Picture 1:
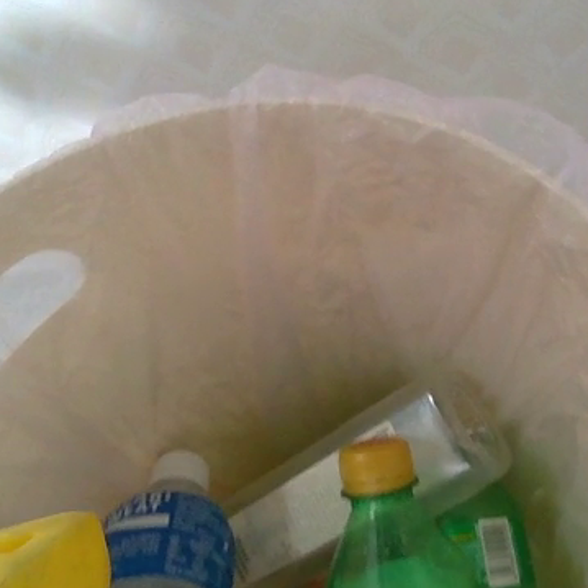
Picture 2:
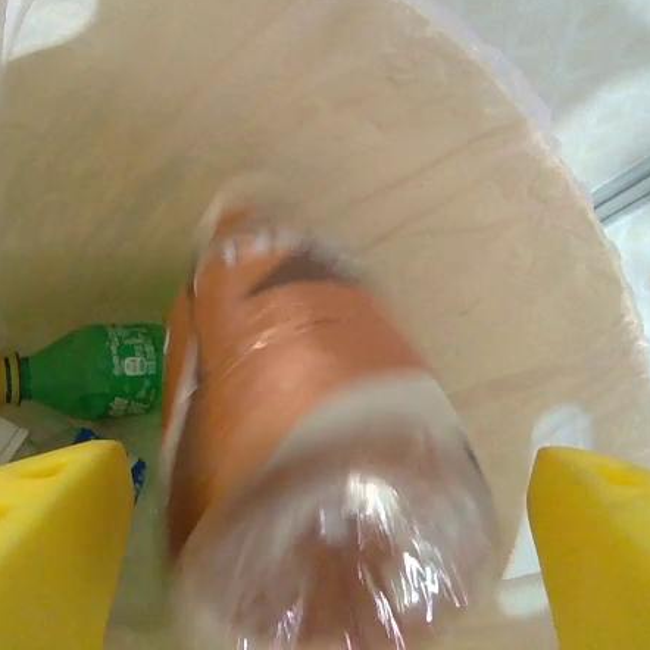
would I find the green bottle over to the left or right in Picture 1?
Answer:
right
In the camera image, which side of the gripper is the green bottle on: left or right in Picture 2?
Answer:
left
